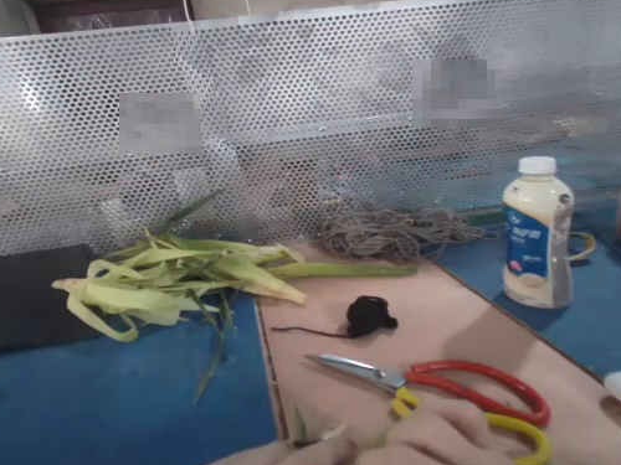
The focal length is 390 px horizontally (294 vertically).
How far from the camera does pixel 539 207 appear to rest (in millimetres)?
435

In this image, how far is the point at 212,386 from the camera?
0.410 metres

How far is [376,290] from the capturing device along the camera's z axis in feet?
1.831

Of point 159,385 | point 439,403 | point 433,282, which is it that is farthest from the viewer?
point 433,282

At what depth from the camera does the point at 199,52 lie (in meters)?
0.508

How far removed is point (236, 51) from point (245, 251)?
1.331 ft

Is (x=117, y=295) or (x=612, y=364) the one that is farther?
(x=117, y=295)

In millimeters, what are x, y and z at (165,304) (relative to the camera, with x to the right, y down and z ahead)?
(-179, 114, 493)

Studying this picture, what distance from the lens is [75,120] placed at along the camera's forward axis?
0.523m

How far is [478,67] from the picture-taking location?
0.619m

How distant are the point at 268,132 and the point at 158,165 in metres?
0.192

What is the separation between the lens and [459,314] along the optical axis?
503 mm

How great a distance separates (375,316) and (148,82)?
51.5cm

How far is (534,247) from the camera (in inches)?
18.17

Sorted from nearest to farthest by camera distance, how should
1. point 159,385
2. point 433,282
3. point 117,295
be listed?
1. point 159,385
2. point 117,295
3. point 433,282

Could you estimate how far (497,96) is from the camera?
25.63 inches

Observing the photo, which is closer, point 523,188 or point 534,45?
point 523,188

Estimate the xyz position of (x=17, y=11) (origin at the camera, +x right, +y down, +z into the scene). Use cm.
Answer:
(-162.4, -160.3, 169.4)

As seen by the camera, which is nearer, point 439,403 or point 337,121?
point 439,403

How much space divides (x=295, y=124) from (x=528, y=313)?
43.4cm

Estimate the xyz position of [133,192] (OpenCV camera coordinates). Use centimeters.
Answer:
(-29.2, -8.5, 61.0)

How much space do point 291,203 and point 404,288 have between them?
0.256 m

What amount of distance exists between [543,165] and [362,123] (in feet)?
0.952
